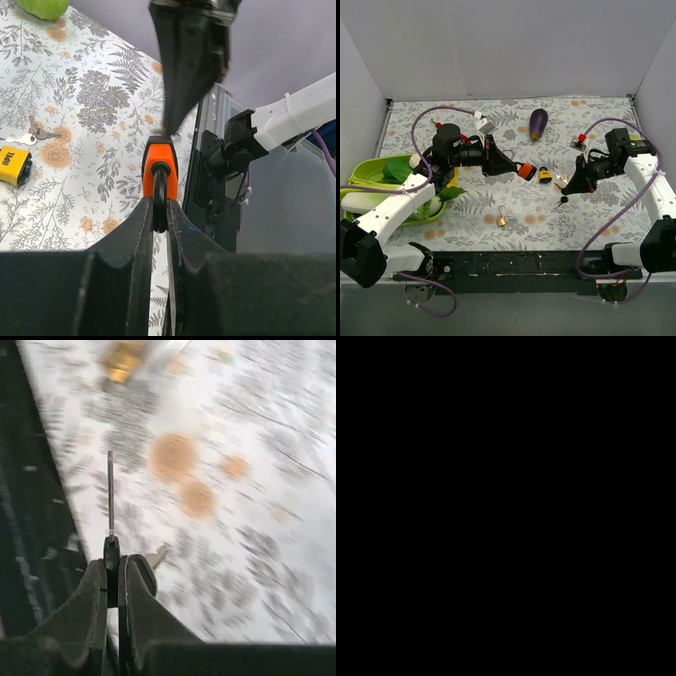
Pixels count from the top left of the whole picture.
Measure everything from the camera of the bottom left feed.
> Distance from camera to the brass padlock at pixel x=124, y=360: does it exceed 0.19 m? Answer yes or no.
Yes
